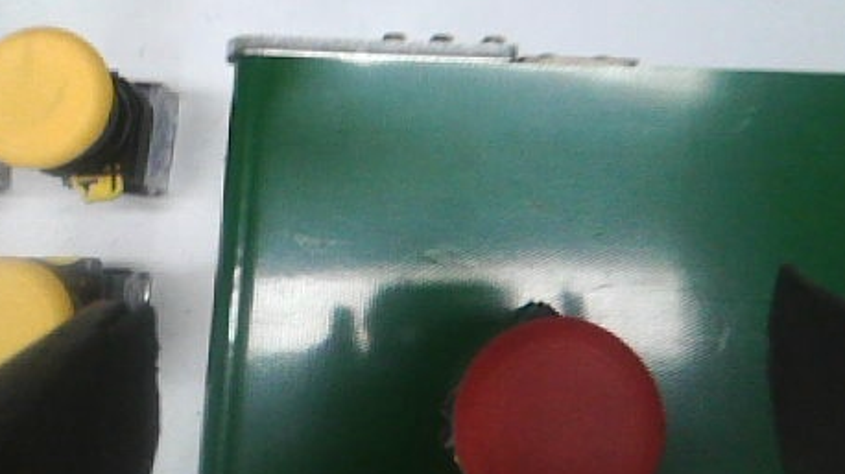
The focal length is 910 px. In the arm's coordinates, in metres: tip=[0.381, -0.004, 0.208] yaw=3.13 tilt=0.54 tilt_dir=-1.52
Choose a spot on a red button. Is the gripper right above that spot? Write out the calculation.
Red button: at (556, 425)
Where the gripper would land: (459, 390)
Offset right in the picture ≈ 0.016 m
Offset up in the picture ≈ -0.005 m
Picture right, in the arm's axes = (cos(yaw), sin(yaw)) = (cos(3.13), sin(3.13)) = (-1.000, 0.012)
Picture up, in the arm's axes = (-sin(yaw), cos(yaw)) = (-0.012, -1.000)
Move = offset right · picture right + offset up · picture up = 0.016 · (-1.000, 0.012) + (-0.005) · (-0.012, -1.000) = (-0.016, 0.005) m
New position = tip + move = (0.381, -0.004) + (-0.016, 0.005) = (0.365, 0.001) m
Length of the move = √((-0.016)² + 0.005²) = 0.017 m
Lined up (within 0.02 m)? 0.017 < 0.02, so yes
